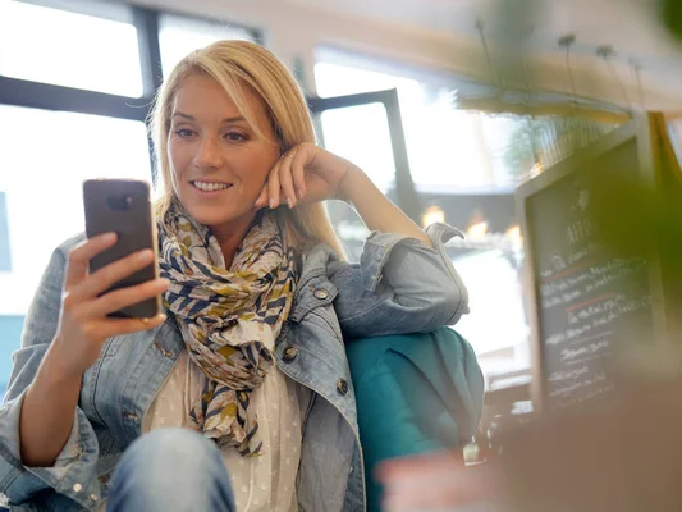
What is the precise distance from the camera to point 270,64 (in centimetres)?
113

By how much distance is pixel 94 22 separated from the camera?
286 centimetres

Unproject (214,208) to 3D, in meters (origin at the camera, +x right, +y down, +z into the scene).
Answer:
(-0.18, -0.07, 1.09)

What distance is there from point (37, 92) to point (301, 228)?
1747 millimetres

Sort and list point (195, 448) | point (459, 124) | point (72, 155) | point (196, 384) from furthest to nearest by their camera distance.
point (72, 155)
point (196, 384)
point (195, 448)
point (459, 124)

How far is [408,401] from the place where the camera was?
3.19 feet

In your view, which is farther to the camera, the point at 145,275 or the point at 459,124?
the point at 145,275

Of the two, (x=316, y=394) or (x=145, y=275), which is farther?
(x=316, y=394)

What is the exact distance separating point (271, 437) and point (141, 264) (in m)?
0.38

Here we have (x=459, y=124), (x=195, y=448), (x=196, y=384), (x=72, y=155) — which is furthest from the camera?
(x=72, y=155)

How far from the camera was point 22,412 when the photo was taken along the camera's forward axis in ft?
2.73

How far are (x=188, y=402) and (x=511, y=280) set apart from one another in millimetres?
594

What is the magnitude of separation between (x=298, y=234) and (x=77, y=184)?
1769 millimetres

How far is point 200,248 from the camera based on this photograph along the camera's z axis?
1.11 metres

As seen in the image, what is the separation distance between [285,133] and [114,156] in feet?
5.49

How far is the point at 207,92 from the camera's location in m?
1.09

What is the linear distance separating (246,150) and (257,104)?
7 cm

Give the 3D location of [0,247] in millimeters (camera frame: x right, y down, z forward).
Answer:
(-1305, -32, 2908)

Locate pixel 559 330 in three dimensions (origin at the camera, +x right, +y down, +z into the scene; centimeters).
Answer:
(8, 3, 28)

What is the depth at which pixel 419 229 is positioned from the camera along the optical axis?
1.14m

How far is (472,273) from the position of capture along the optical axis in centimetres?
130

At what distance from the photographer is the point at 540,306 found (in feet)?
0.72

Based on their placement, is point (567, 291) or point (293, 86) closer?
point (567, 291)
